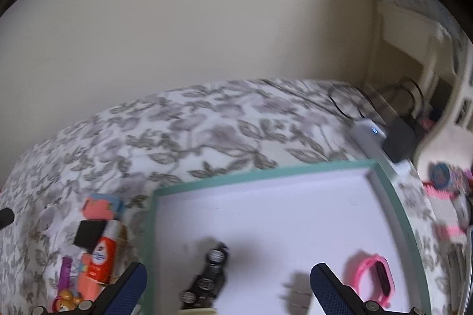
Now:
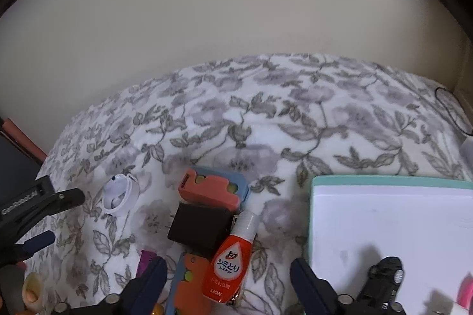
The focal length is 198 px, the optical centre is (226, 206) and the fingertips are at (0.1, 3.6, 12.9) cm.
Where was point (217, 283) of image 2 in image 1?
[93, 267]
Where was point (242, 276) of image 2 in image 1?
[109, 263]
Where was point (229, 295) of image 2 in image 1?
[100, 275]
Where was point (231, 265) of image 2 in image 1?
[100, 255]
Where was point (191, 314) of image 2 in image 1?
[85, 294]
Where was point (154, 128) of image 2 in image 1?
[75, 167]
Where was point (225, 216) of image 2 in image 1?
[101, 224]
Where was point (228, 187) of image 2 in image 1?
[109, 206]
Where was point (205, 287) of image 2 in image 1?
[88, 272]
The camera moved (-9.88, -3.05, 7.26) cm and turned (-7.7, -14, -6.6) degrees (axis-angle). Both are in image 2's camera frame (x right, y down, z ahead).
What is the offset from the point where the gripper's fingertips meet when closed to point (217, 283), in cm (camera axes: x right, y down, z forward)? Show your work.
Match in image 1: (93, 267)
Lens distortion: too large to triangulate
Depth: about 13.9 cm
Right of the camera: about -0.7 cm
Down from the camera: about 5.7 cm
Offset = (right, down, depth) - fingertips = (-0.7, 5.7, 13.9) - (0.1, 3.6, 12.9) = (-0.8, 2.1, 1.0) cm
Between the fingers? no
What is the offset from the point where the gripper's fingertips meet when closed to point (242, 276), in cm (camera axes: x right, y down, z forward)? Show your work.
Match in image 1: (109, 263)
Lens distortion: too large to triangulate
Depth: about 14.4 cm
Right of the camera: about 1.2 cm
Down from the camera: about 5.4 cm
Offset = (right, down, depth) - fingertips = (1.2, 5.4, 14.4) - (0.1, 3.6, 12.9) = (1.1, 1.8, 1.5) cm
Between the fingers? no
